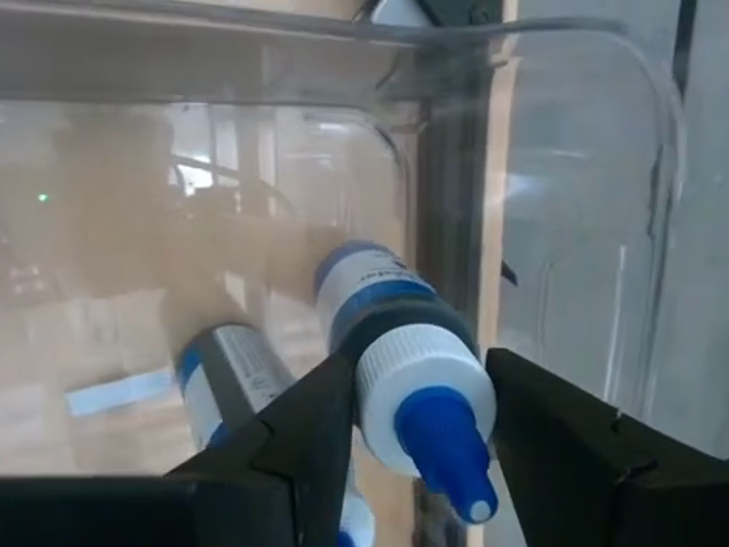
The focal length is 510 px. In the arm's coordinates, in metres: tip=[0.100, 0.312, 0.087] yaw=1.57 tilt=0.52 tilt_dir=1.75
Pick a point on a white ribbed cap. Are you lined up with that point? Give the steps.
White ribbed cap: at (418, 359)
Spot straight below the gripper: (283, 276)
Offset right in the picture ≈ -0.010 m, ignoring height (the point only appears right of the landing spot because of the viewpoint)
Offset up in the picture ≈ 0.010 m, ignoring height (the point only appears below the landing spot because of the viewpoint)
Picture right, in the arm's axes = (cos(yaw), sin(yaw)) = (cos(1.57), sin(1.57)) = (0.001, 1.000)
Picture up, in the arm's axes = (-sin(yaw), cos(yaw)) = (-1.000, 0.001)
Move = offset right × picture right + offset up × picture up = -0.010 × (0.001, 1.000) + 0.010 × (-1.000, 0.001) = (-0.010, -0.010) m
Goal = tip + move = (0.100, 0.312) + (-0.010, -0.010) = (0.090, 0.302) m
Length of the move = √((-0.010)² + (-0.010)²) = 0.014 m
Lined up (within 0.02 m)? 0.014 < 0.02, so yes
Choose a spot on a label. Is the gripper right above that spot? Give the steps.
Label: at (369, 267)
Spot straight below the gripper: (283, 276)
Offset right in the picture ≈ 0.005 m
Offset up in the picture ≈ 0.015 m
Picture right, in the arm's axes = (cos(yaw), sin(yaw)) = (cos(1.57), sin(1.57)) = (0.001, 1.000)
Picture up, in the arm's axes = (-sin(yaw), cos(yaw)) = (-1.000, 0.001)
Move = offset right × picture right + offset up × picture up = 0.005 × (0.001, 1.000) + 0.015 × (-1.000, 0.001) = (-0.015, 0.005) m
Goal = tip + move = (0.100, 0.312) + (-0.015, 0.005) = (0.085, 0.317) m
Length of the move = √((-0.015)² + 0.005²) = 0.016 m
Lined up (within 0.02 m)? 0.016 < 0.02, so yes
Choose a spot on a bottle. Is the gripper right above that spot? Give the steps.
Bottle: at (394, 329)
Spot straight below the gripper: (283, 276)
Offset right in the picture ≈ -0.008 m, ignoring height (the point only appears right of the landing spot because of the viewpoint)
Offset up in the picture ≈ 0.011 m, ignoring height (the point only appears below the landing spot because of the viewpoint)
Picture right, in the arm's axes = (cos(yaw), sin(yaw)) = (cos(1.57), sin(1.57)) = (0.001, 1.000)
Picture up, in the arm's axes = (-sin(yaw), cos(yaw)) = (-1.000, 0.001)
Move = offset right × picture right + offset up × picture up = -0.008 × (0.001, 1.000) + 0.011 × (-1.000, 0.001) = (-0.011, -0.008) m
Goal = tip + move = (0.100, 0.312) + (-0.011, -0.008) = (0.089, 0.304) m
Length of the move = √((-0.011)² + (-0.008)²) = 0.014 m
Lined up (within 0.02 m)? 0.014 < 0.02, so yes
